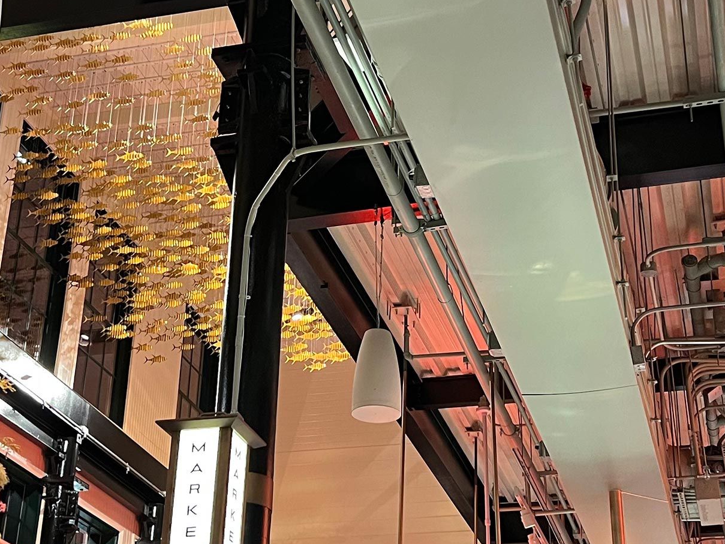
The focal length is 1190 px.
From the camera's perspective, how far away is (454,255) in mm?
5756

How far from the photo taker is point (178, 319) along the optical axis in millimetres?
10755

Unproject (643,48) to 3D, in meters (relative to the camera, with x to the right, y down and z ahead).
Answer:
(1.38, -1.10, 5.93)

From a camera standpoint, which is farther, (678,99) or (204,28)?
(204,28)

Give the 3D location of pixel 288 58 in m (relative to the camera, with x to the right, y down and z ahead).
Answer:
(-0.34, -0.98, 5.49)

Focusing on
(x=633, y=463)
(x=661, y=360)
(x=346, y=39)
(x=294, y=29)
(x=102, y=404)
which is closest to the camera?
(x=346, y=39)

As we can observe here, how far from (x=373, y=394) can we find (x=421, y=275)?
2.97 metres

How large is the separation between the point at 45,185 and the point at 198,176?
1924mm

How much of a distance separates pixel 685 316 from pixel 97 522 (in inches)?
211

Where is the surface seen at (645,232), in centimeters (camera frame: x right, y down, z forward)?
(185, -26, 787)

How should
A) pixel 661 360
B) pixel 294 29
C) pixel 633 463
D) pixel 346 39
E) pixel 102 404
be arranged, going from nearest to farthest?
pixel 346 39 → pixel 294 29 → pixel 633 463 → pixel 661 360 → pixel 102 404

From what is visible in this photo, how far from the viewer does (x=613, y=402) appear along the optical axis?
6499mm

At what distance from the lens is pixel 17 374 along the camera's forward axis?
8.41 metres

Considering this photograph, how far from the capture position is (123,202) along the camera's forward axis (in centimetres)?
924

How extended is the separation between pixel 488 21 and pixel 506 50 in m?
0.16

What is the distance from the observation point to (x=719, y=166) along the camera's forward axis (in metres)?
6.15

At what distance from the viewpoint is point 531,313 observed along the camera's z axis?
5.57 m

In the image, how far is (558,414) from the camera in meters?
6.70

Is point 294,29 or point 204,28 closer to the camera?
point 294,29

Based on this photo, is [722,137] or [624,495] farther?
[624,495]

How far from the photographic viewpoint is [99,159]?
8892mm

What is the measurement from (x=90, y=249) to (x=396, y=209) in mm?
5443

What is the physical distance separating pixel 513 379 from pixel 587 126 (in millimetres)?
2630
